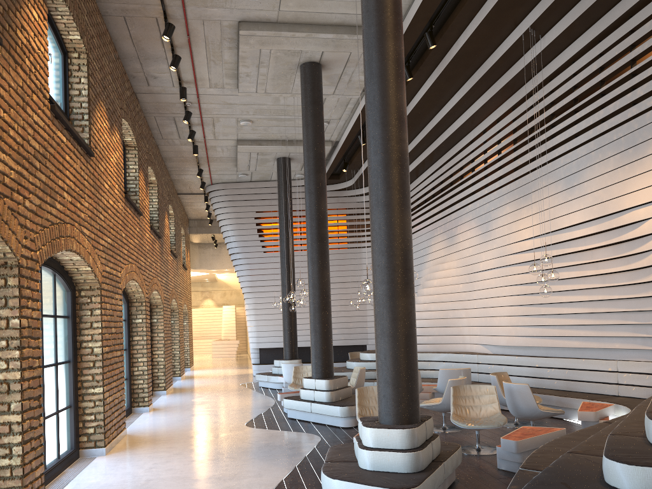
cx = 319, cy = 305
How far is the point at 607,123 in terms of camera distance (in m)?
7.21

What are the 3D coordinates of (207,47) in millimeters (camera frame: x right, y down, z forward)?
(-1803, -4165, 9069)

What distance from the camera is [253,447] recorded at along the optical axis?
749cm

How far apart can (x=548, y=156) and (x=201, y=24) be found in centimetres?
559

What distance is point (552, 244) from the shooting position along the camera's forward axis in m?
8.79

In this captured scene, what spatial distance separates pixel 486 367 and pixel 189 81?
7.64m

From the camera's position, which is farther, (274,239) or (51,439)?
(274,239)

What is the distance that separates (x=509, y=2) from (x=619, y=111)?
204cm

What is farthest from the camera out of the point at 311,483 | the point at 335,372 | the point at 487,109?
the point at 335,372

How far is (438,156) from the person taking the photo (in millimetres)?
13150

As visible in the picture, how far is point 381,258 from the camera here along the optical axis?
16.3 ft

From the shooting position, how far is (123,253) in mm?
9080

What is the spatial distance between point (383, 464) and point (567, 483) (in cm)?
156

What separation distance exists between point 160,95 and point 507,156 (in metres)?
6.65

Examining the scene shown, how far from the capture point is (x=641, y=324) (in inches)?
313

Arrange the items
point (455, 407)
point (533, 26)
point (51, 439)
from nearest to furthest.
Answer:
point (51, 439), point (455, 407), point (533, 26)

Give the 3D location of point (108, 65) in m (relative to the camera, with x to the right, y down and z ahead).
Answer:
(-3.15, -3.57, 8.38)

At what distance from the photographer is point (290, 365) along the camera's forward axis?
12.4 metres

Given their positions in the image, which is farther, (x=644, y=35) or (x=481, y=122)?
(x=481, y=122)

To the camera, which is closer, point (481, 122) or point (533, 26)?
point (533, 26)

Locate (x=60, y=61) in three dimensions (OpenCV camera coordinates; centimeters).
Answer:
(-320, -302, 694)

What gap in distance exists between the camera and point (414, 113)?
11310 millimetres

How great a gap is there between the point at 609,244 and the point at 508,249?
2466mm
